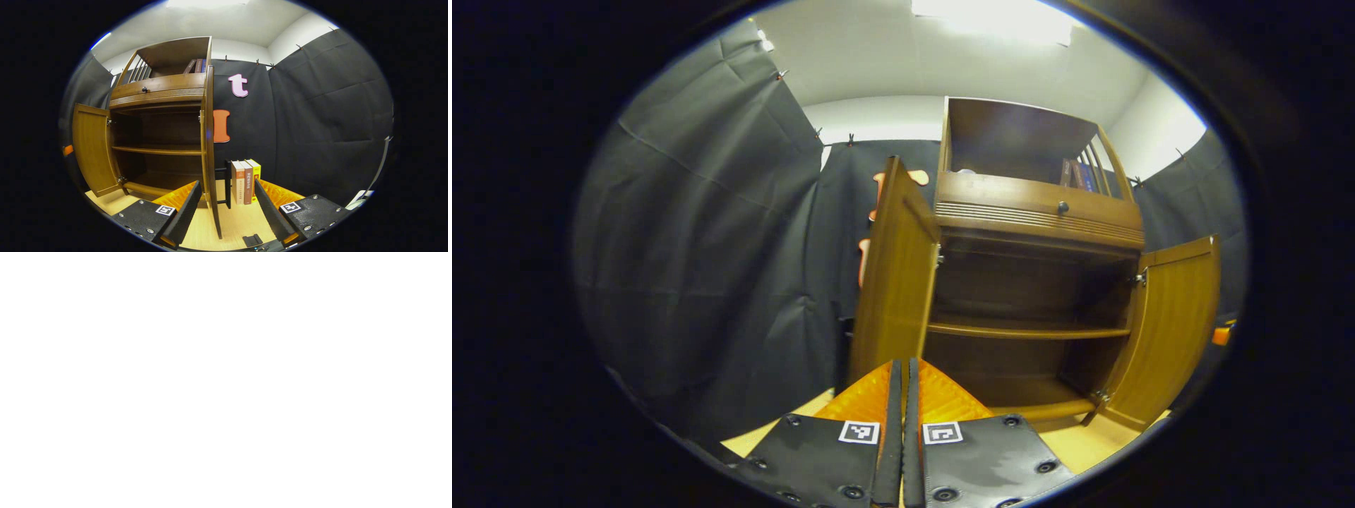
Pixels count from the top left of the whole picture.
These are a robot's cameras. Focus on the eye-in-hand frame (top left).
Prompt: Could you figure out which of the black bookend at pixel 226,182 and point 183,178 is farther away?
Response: point 183,178

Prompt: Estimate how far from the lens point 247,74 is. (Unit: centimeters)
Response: 112.2

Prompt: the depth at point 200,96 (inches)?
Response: 17.5

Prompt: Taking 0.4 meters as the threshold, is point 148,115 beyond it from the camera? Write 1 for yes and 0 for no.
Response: 1

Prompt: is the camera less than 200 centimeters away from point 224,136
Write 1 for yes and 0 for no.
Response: 1

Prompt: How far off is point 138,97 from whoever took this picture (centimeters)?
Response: 42.2

